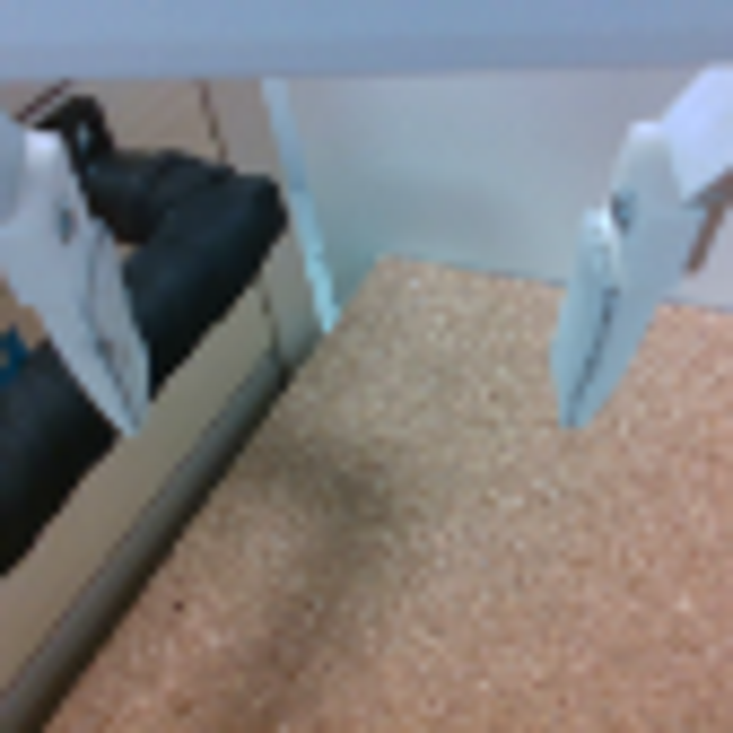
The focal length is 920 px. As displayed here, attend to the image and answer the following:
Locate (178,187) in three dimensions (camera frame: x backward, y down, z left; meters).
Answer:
(-0.277, -0.054, 0.059)

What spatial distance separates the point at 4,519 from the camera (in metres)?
0.211

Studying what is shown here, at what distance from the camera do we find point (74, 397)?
0.726 feet

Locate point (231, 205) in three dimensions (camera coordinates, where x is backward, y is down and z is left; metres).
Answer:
(-0.268, -0.048, 0.042)

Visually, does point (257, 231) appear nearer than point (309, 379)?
Yes

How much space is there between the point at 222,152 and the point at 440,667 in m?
0.219

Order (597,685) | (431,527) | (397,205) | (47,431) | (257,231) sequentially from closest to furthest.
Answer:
1. (47,431)
2. (257,231)
3. (597,685)
4. (431,527)
5. (397,205)

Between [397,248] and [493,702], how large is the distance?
261 millimetres

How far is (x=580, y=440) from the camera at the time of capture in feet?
1.280

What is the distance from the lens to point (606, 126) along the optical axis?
41.1 cm

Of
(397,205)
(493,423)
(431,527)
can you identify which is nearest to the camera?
(431,527)

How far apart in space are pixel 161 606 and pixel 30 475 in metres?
0.161

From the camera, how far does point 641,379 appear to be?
41.0cm

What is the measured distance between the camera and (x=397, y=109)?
1.481ft

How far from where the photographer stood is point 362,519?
377mm

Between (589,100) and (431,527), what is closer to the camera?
(431,527)

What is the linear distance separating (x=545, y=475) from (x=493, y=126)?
6.64 inches

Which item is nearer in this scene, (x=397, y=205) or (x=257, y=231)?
(x=257, y=231)

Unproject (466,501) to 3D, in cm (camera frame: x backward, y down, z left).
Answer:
(-37.5, 5.5, -3.7)

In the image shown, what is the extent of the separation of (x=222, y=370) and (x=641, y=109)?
21.6 centimetres

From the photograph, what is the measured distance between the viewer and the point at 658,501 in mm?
362

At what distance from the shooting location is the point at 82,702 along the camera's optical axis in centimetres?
33.6

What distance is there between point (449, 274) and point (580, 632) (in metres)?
0.215
